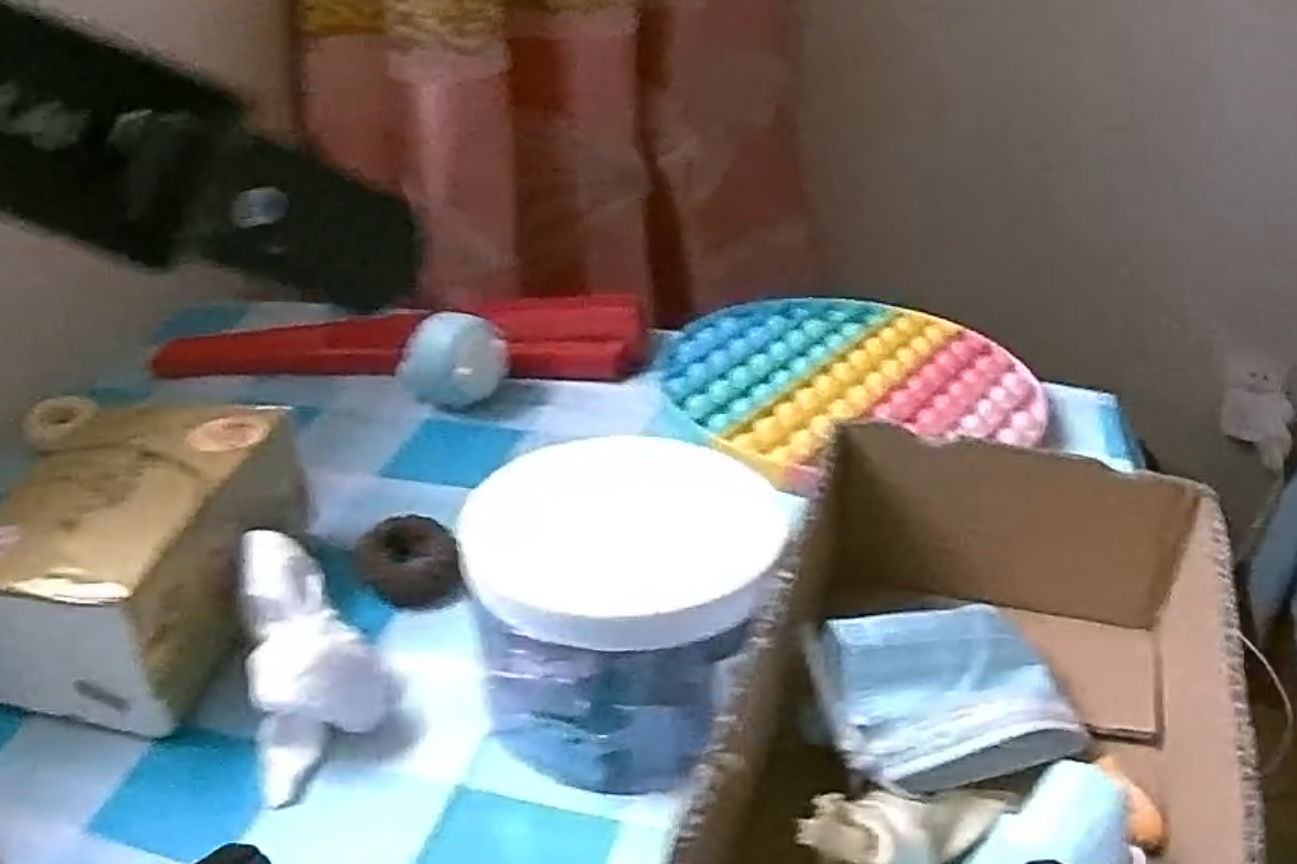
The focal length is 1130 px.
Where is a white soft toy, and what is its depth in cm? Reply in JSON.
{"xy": [318, 681], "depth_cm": 33.7}
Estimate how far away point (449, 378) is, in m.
0.518
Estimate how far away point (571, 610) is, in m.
0.302
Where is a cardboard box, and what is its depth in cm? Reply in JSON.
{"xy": [91, 597], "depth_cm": 32.1}
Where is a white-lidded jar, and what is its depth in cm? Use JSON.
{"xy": [621, 564], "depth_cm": 31.7}
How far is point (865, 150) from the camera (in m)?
1.128
